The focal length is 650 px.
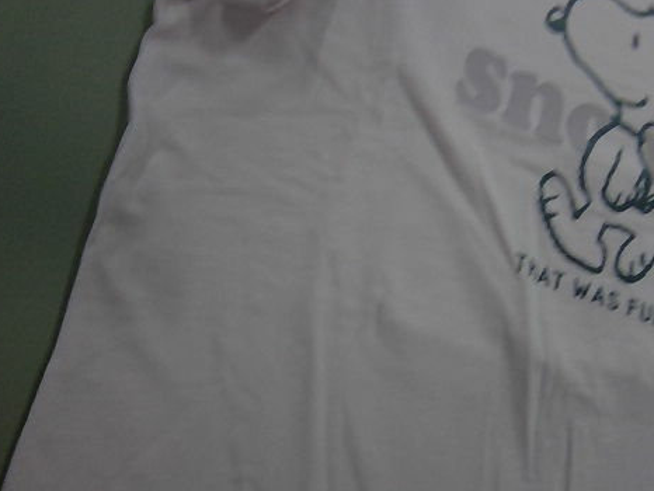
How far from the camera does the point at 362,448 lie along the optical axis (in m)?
0.296

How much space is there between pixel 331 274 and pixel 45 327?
4.84 inches

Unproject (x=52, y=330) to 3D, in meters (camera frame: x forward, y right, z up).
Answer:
(0.264, -0.110, -0.034)

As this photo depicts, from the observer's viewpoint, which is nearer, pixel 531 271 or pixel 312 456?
pixel 312 456

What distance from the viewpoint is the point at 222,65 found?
11.68 inches

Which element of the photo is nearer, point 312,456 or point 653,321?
point 312,456

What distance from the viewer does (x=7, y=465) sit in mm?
254

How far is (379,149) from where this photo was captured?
0.317 meters

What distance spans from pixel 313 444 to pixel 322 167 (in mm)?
127

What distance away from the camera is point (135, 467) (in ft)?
0.875

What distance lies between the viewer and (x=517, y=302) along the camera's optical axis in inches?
13.02

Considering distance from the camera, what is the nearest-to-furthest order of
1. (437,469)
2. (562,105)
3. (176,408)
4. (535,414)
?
(176,408) < (437,469) < (535,414) < (562,105)

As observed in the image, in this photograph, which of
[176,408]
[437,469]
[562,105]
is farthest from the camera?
[562,105]

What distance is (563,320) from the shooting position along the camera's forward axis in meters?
0.339

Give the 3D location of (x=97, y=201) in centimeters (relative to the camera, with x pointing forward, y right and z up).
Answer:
(27.5, -9.5, 1.8)

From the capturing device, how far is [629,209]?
1.185 ft

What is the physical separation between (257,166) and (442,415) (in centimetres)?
14.8

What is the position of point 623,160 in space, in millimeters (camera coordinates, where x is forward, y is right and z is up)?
(364, 165, 47)

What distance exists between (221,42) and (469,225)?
0.146 m

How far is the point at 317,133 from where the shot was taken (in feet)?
1.009

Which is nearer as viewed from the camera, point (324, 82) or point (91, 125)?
point (91, 125)

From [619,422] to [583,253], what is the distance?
9.4 centimetres

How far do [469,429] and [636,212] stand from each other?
15.7 centimetres
